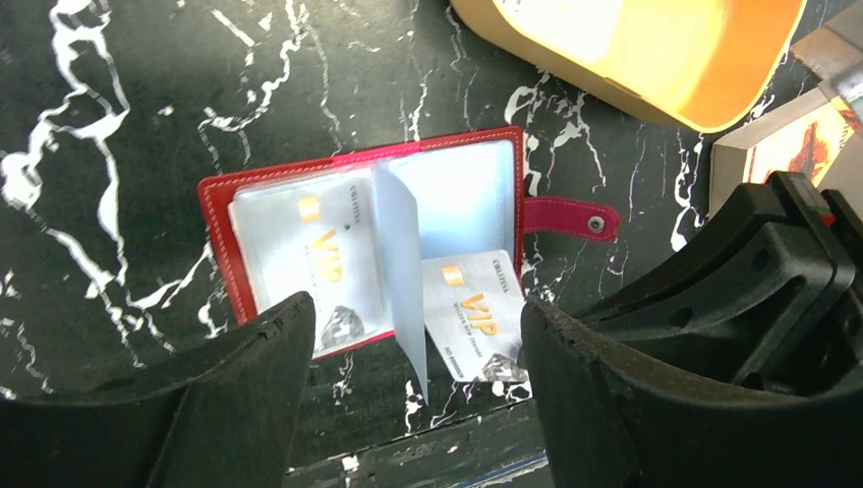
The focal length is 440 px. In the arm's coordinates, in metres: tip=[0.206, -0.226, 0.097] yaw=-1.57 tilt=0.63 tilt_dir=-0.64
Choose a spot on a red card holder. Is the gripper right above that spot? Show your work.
Red card holder: at (547, 214)
Spot straight below the gripper: (358, 232)
Error right in the image ≈ 0.112 m
Error up in the image ≈ -0.005 m, after correcting for the viewing angle (in raw pixels, the point is above the landing spot)
Image right, in the arm's axes = (cos(yaw), sin(yaw)) = (cos(-1.57), sin(-1.57)) = (0.001, -1.000)
Image up, in the arm's axes = (-sin(yaw), cos(yaw)) = (1.000, 0.001)
Move = error right * image right + error up * image up = 0.112 * (0.001, -1.000) + (-0.005) * (1.000, 0.001) = (-0.005, -0.112) m
New position = tip + move = (0.206, -0.226) + (-0.005, -0.112) = (0.201, -0.338) m
Length of the move = sqrt((-0.005)^2 + (-0.112)^2) = 0.112 m
Lined up (within 0.02 m)? 0.112 >= 0.02, so no
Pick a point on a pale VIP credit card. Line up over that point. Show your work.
Pale VIP credit card: at (471, 290)
Spot straight below the gripper: (358, 232)
Error right in the image ≈ 0.041 m
Error up in the image ≈ -0.020 m
Image right, in the arm's axes = (cos(yaw), sin(yaw)) = (cos(-1.57), sin(-1.57)) = (0.001, -1.000)
Image up, in the arm's axes = (-sin(yaw), cos(yaw)) = (1.000, 0.001)
Move = error right * image right + error up * image up = 0.041 * (0.001, -1.000) + (-0.020) * (1.000, 0.001) = (-0.020, -0.041) m
New position = tip + move = (0.206, -0.226) + (-0.020, -0.041) = (0.186, -0.267) m
Length of the move = sqrt((-0.020)^2 + (-0.041)^2) = 0.046 m
Lined up to begin with (within 0.02 m)? 0.046 >= 0.02, so no
